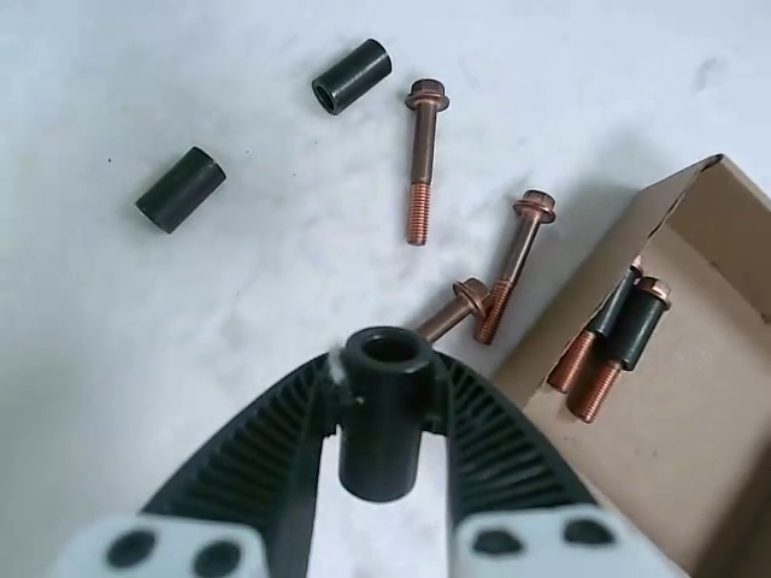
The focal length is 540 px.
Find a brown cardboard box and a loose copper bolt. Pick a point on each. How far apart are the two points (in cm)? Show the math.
Brown cardboard box: pixel (723, 399), depth ~ 27.1 cm
Loose copper bolt: pixel (422, 163), depth ~ 24.8 cm
Offset in the image plane ~ 18.8 cm
Depth offset = 27.1 - 24.8 = 2.3 cm
Straight-line distance = sqrt(offset in the image plane**2 + depth offset**2) = sqrt(18.8**2 + 2.3**2) = 18.9 cm
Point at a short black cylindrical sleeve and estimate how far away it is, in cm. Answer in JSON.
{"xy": [386, 440], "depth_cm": 11.9}
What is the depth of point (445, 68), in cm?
26.8
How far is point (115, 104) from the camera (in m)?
0.233
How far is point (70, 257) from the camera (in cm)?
22.0
